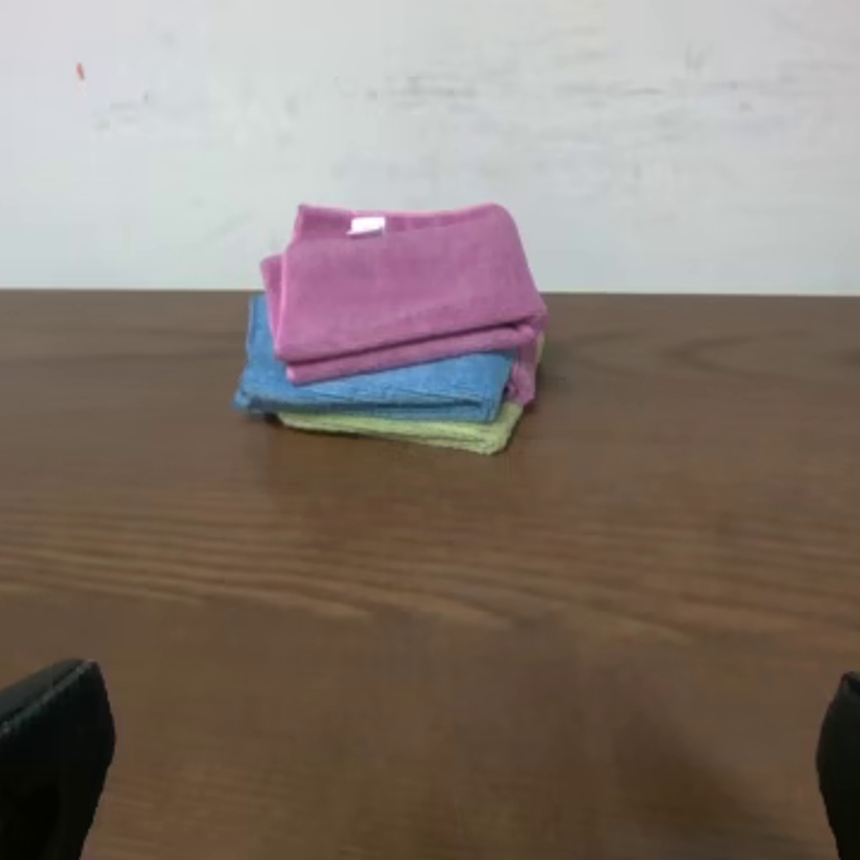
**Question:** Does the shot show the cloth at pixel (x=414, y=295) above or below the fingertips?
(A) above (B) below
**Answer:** A

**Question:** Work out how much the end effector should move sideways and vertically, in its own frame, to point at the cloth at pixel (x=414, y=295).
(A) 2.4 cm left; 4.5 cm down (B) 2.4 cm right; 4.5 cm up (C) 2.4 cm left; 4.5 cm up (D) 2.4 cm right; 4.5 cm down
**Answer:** A

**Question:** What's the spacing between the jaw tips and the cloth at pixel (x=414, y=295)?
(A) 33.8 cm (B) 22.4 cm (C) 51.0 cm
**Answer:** A

